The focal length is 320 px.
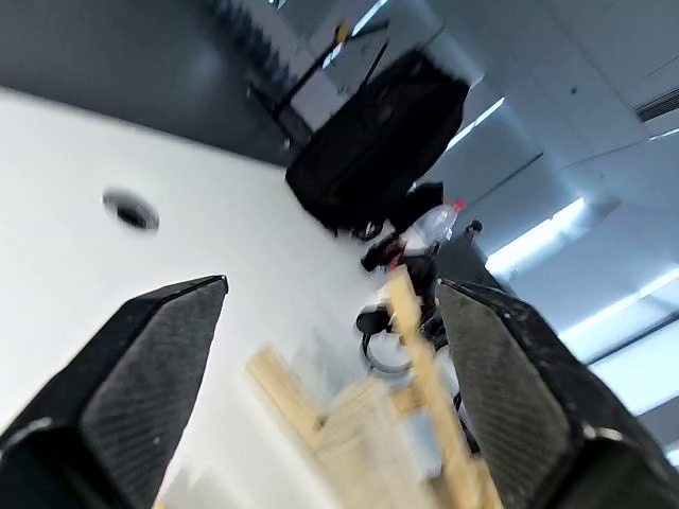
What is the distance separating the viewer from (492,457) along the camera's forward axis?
68 millimetres

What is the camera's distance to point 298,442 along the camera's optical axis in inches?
12.55

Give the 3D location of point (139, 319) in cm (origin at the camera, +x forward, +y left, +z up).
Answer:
(6.3, 3.9, -0.9)

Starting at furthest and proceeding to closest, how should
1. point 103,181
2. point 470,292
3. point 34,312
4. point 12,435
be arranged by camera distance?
point 103,181
point 34,312
point 470,292
point 12,435

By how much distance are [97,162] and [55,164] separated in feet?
0.159

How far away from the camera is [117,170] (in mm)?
377

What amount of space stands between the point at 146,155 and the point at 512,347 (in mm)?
512

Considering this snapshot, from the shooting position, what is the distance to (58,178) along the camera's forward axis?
0.307 meters

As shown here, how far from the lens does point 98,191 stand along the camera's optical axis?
1.102 ft

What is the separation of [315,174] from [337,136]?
107 millimetres

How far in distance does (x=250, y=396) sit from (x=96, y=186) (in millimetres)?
272

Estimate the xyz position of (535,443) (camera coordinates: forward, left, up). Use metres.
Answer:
(0.055, -0.033, -0.029)

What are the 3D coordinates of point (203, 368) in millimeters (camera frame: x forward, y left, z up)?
(88, 38, -26)

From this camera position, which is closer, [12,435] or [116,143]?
[12,435]

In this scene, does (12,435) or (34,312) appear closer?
(12,435)

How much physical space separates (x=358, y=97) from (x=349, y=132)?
3.51 inches

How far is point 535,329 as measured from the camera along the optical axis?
0.211 feet

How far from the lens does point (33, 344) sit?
212 millimetres

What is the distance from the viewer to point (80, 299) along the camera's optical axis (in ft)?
0.843

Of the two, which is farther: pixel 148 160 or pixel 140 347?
pixel 148 160

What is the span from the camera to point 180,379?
0.075 metres

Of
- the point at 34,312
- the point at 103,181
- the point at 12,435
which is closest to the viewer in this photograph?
the point at 12,435
